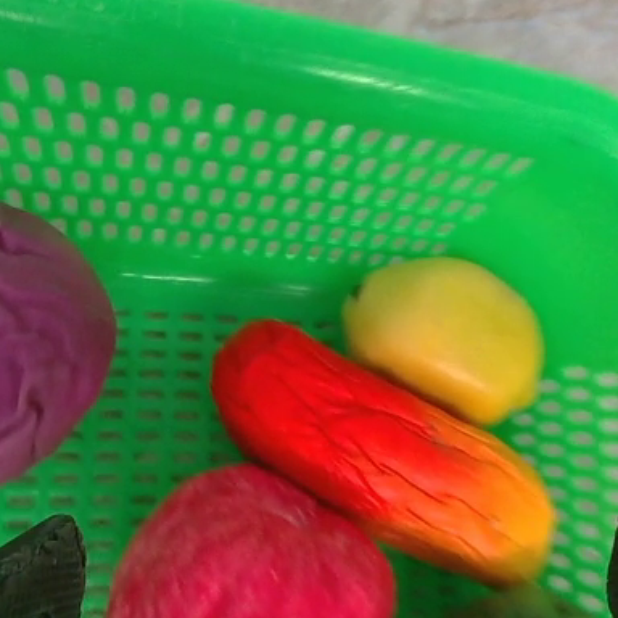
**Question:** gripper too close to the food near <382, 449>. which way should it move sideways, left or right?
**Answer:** left

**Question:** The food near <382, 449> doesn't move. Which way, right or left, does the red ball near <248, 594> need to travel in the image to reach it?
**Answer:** right

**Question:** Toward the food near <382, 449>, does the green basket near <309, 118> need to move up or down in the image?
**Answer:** down

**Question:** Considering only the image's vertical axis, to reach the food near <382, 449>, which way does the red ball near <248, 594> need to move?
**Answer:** up

